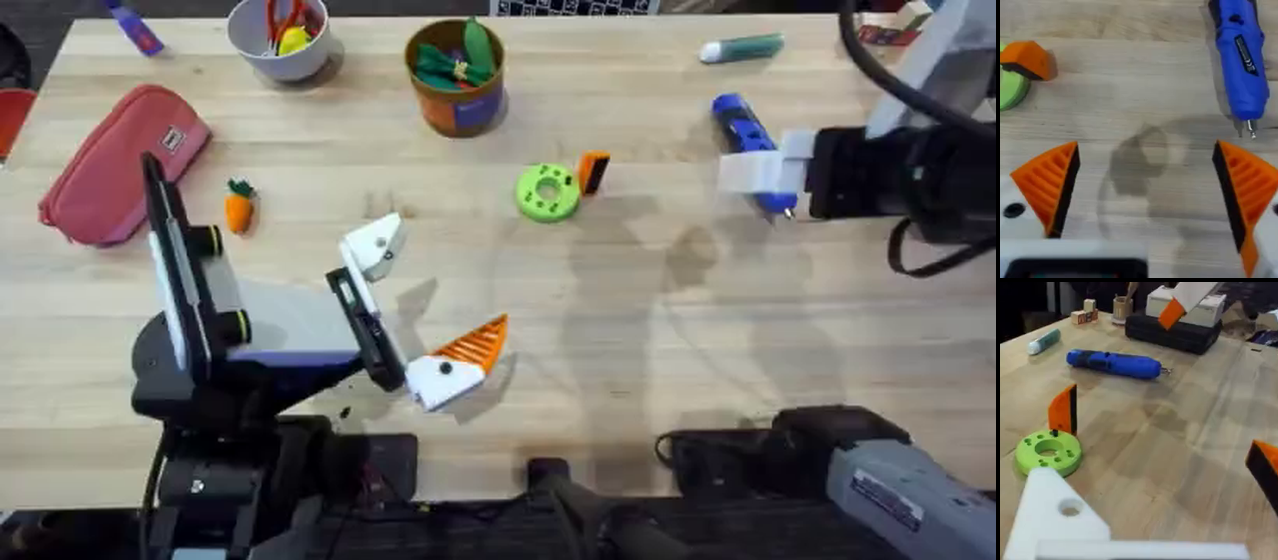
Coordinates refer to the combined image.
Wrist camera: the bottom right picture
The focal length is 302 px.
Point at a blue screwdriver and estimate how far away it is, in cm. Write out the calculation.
Position in the image: (1113, 362)
Edges: (1066, 355), (1161, 370)
Apparent span = √((1161 - 1066)² + (370 - 355)²) = 96 px
Real span ≈ 20.7 cm
Distance from the camera = focal length · real span / apparent span = 302 · 20.7 / 96 = 65.1 cm
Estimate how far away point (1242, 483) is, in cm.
40.6
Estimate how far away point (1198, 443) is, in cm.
47.3
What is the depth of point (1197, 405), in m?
0.568
